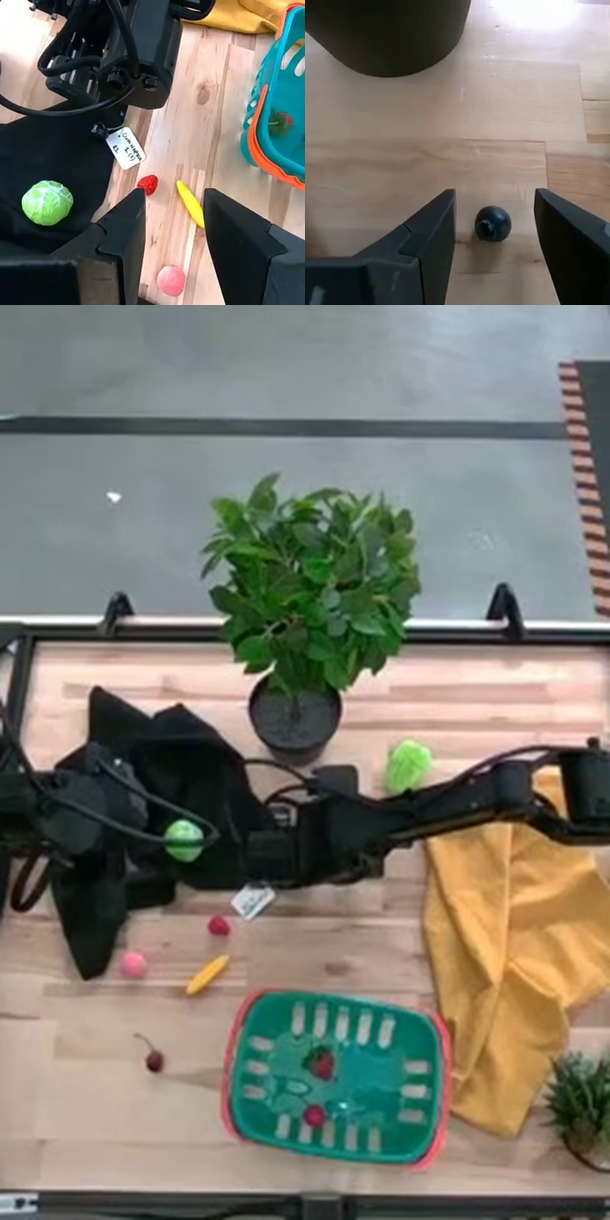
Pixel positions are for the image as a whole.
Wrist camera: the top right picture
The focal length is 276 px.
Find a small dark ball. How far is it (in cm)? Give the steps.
Position in the image: (493, 223)
Edge pixels: (474, 223), (511, 223)
Size in the image = 511 - 474 = 37 px
Physical size ≈ 1.5 cm
Distance from the camera = focal length · physical size / size in the image = 276 · 1.5 / 37 = 11.2 cm
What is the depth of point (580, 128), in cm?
13.9
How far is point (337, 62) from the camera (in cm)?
14.7
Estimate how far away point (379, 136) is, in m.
0.13
